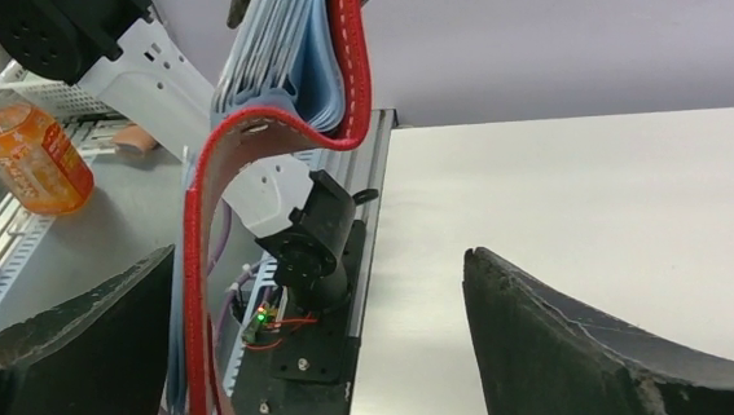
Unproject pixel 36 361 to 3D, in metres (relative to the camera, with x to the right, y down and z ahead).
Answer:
(-0.045, 0.021, 0.074)

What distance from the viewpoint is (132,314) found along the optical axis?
10.9 centimetres

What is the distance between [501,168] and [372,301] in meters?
0.232

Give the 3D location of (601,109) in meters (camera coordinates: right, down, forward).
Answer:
(0.304, -0.129, 0.748)

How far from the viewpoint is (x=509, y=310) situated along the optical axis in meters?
0.116

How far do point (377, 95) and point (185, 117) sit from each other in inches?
15.98

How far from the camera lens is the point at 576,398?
0.284ft

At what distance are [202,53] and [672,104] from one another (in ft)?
2.042

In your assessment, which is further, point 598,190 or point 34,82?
point 34,82

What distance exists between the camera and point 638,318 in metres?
0.520

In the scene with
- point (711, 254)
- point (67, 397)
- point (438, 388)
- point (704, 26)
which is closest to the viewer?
point (67, 397)

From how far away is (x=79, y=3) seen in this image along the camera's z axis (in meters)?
0.358

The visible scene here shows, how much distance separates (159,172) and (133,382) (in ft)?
2.390

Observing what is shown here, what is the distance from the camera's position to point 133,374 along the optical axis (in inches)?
4.36

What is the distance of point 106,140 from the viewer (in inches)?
34.35

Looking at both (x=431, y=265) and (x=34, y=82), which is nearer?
(x=431, y=265)

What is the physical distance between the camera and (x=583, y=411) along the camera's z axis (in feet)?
0.278

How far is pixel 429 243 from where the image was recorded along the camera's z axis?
621 mm

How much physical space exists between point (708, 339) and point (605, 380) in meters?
0.500

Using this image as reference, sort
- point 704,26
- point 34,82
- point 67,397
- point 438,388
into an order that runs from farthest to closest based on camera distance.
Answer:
point 34,82
point 704,26
point 438,388
point 67,397

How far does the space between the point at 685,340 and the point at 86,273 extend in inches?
25.60

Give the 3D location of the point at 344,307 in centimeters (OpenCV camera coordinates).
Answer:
(-2.3, 10.1, 57.0)
